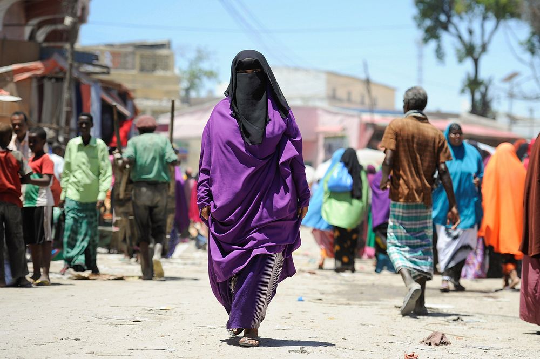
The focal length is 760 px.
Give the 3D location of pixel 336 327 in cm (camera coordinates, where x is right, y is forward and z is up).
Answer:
(52, 598, -116)

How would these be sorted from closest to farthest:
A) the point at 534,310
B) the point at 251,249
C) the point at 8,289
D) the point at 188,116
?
the point at 251,249
the point at 534,310
the point at 8,289
the point at 188,116

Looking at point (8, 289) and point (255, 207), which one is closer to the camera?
point (255, 207)

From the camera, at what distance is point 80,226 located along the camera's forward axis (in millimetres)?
9125

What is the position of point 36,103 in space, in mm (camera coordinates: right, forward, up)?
(-5195, 17000, 1694)

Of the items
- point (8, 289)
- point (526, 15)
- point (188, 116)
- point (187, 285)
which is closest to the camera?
point (8, 289)

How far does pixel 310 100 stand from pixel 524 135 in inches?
599

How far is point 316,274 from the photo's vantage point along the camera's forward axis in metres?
11.4

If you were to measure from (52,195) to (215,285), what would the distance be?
3925mm

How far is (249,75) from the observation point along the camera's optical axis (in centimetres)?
520

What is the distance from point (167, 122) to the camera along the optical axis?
127 feet

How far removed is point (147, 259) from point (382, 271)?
491cm

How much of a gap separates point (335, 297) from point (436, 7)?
33458 millimetres

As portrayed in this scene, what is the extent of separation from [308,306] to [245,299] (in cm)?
247

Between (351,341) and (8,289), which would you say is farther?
(8,289)

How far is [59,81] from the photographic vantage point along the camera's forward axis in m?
17.6

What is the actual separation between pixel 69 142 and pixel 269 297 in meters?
4.90

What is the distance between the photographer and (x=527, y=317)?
6.10 meters

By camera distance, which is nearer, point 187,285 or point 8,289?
point 8,289

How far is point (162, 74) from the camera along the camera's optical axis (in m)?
52.6

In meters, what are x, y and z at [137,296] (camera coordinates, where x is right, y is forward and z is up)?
(-1.25, 7.21, -1.11)

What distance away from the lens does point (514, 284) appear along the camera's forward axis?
31.8ft

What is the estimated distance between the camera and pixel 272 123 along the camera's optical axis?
201 inches
